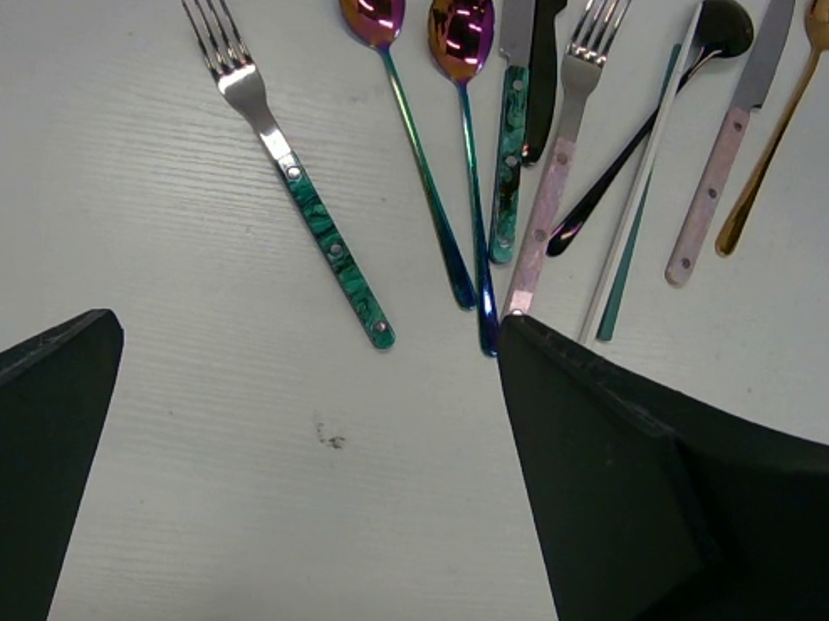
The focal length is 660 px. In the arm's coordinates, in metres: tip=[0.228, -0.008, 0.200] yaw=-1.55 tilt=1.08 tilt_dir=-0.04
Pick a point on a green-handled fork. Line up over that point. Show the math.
Green-handled fork: at (291, 175)
Where the gripper would land: (278, 356)
Offset right in the picture ≈ 0.004 m
Offset up in the picture ≈ 0.094 m
Picture right, in the arm's axes = (cos(yaw), sin(yaw)) = (cos(-1.55), sin(-1.55)) = (0.021, -1.000)
Picture up, in the arm's axes = (-sin(yaw), cos(yaw)) = (1.000, 0.021)
Move = offset right · picture right + offset up · picture up = 0.004 · (0.021, -1.000) + 0.094 · (1.000, 0.021) = (0.094, -0.002) m
Target = tip + move = (0.228, -0.008) + (0.094, -0.002) = (0.322, -0.010) m
Length of the move = √(0.094² + (-0.002)²) = 0.094 m
Lined up already (within 0.02 m)? 0.094 ≥ 0.02, so no
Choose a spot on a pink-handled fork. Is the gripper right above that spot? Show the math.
Pink-handled fork: at (574, 91)
Where the gripper would land: (278, 356)
Offset right in the picture ≈ 0.167 m
Offset up in the picture ≈ 0.153 m
Picture right, in the arm's axes = (cos(yaw), sin(yaw)) = (cos(-1.55), sin(-1.55)) = (0.021, -1.000)
Picture up, in the arm's axes = (-sin(yaw), cos(yaw)) = (1.000, 0.021)
Move = offset right · picture right + offset up · picture up = 0.167 · (0.021, -1.000) + 0.153 · (1.000, 0.021) = (0.157, -0.164) m
Target = tip + move = (0.228, -0.008) + (0.157, -0.164) = (0.385, -0.172) m
Length of the move = √(0.157² + (-0.164)²) = 0.227 m
Lined up (within 0.02 m)? 0.227 ≥ 0.02, so no
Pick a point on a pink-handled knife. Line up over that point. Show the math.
Pink-handled knife: at (742, 109)
Where the gripper would land: (278, 356)
Offset right in the picture ≈ 0.271 m
Offset up in the picture ≈ 0.147 m
Picture right, in the arm's axes = (cos(yaw), sin(yaw)) = (cos(-1.55), sin(-1.55)) = (0.021, -1.000)
Picture up, in the arm's axes = (-sin(yaw), cos(yaw)) = (1.000, 0.021)
Move = offset right · picture right + offset up · picture up = 0.271 · (0.021, -1.000) + 0.147 · (1.000, 0.021) = (0.153, -0.268) m
Target = tip + move = (0.228, -0.008) + (0.153, -0.268) = (0.381, -0.276) m
Length of the move = √(0.153² + (-0.268)²) = 0.309 m
Lined up already (within 0.02 m)? 0.309 ≥ 0.02, so no
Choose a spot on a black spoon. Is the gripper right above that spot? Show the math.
Black spoon: at (724, 22)
Where the gripper would land: (278, 356)
Offset right in the picture ≈ 0.258 m
Offset up in the picture ≈ 0.198 m
Picture right, in the arm's axes = (cos(yaw), sin(yaw)) = (cos(-1.55), sin(-1.55)) = (0.021, -1.000)
Picture up, in the arm's axes = (-sin(yaw), cos(yaw)) = (1.000, 0.021)
Move = offset right · picture right + offset up · picture up = 0.258 · (0.021, -1.000) + 0.198 · (1.000, 0.021) = (0.203, -0.254) m
Target = tip + move = (0.228, -0.008) + (0.203, -0.254) = (0.431, -0.262) m
Length of the move = √(0.203² + (-0.254)²) = 0.325 m
Lined up (within 0.02 m)? 0.325 ≥ 0.02, so no
